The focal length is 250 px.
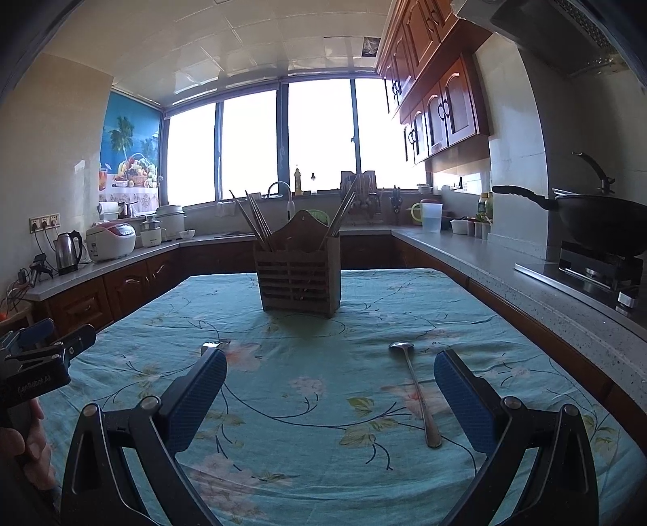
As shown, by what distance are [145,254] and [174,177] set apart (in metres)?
1.404

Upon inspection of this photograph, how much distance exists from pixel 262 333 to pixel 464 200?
1.638m

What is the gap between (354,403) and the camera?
218mm

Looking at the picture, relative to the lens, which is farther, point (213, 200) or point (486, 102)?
point (213, 200)

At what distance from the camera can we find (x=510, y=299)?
346mm

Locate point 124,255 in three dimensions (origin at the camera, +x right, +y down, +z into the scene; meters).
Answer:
(-1.157, -0.123, 1.054)

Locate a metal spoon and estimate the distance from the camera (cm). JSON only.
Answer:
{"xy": [417, 393], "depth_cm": 22.1}

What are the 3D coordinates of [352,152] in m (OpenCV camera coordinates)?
(0.219, -1.150, 2.096)

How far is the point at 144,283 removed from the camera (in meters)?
1.135

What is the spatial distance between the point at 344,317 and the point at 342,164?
203.2cm

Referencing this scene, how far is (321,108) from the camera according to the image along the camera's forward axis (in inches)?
76.91

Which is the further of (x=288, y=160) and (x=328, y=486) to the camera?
(x=288, y=160)

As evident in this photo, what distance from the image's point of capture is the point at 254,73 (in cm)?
166.3

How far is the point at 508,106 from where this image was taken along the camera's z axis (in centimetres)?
57.2

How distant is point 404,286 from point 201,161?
93.59 inches

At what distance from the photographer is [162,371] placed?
0.255m

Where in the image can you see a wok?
(599,223)

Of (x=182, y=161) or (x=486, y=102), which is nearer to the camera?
(x=486, y=102)

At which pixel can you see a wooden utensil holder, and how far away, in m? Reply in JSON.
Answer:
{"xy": [298, 279], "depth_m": 0.417}

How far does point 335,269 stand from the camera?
0.426m
